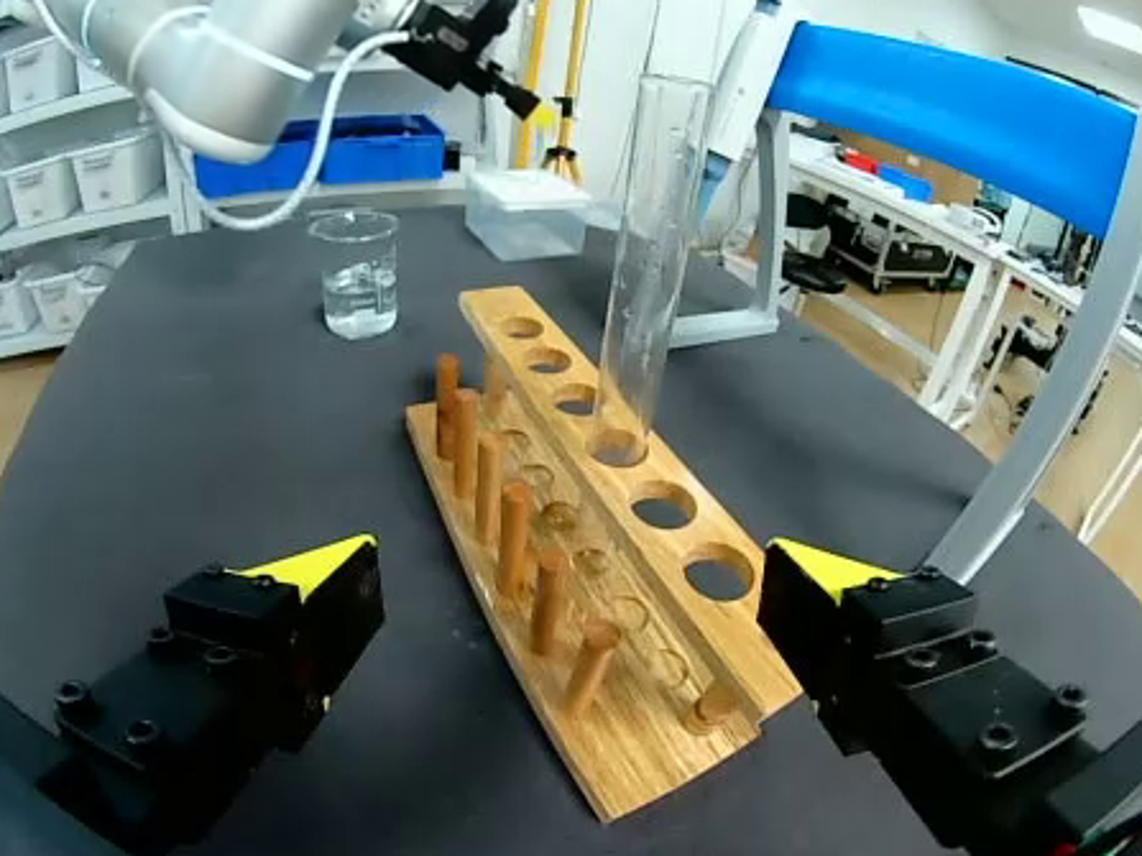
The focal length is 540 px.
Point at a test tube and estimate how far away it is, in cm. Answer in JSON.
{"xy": [670, 118], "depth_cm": 13.2}
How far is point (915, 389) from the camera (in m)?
2.014
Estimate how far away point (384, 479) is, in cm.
27.4
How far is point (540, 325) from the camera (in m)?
0.261
